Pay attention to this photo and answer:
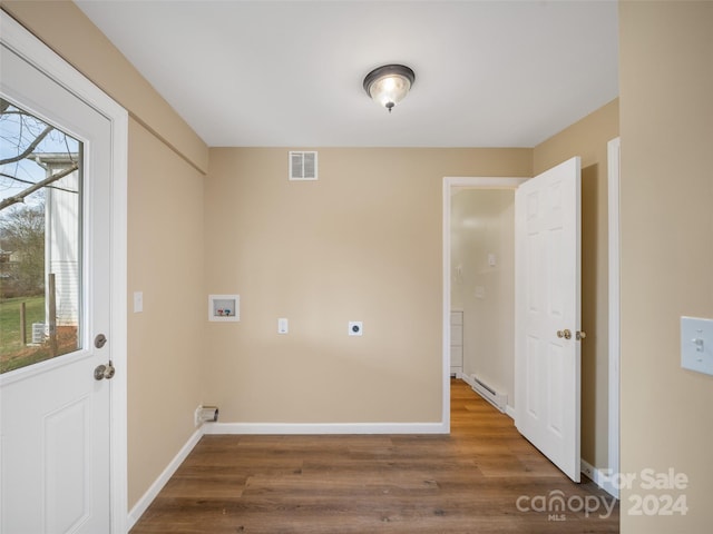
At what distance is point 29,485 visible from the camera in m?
1.13

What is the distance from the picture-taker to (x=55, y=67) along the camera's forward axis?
3.88 feet

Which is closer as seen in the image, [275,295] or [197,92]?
[197,92]

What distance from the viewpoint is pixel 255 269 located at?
267 cm

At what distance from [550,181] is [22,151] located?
2862 mm

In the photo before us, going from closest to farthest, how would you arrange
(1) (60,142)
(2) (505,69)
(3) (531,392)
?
(1) (60,142) → (2) (505,69) → (3) (531,392)

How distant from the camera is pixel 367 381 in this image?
2674 mm

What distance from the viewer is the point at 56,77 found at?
120 cm

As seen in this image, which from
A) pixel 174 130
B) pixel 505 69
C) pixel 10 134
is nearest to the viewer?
pixel 10 134

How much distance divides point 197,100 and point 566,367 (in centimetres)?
297

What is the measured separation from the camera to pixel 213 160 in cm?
267

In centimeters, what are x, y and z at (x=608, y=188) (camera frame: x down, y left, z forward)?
(-50, -161, 197)

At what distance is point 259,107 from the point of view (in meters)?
2.02

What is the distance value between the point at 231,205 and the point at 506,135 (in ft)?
7.67

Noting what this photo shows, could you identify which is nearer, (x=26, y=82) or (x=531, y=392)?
(x=26, y=82)

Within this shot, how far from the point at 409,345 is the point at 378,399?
21.3 inches

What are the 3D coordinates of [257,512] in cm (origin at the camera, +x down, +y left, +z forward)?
(141, 57, 178)

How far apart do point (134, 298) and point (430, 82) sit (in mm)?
2050

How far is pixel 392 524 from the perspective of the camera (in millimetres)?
1699

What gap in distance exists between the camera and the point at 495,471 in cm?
216

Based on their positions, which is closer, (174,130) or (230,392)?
(174,130)

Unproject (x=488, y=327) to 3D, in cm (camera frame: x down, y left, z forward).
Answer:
(68, -147, 345)

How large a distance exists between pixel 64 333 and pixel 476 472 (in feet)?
8.21
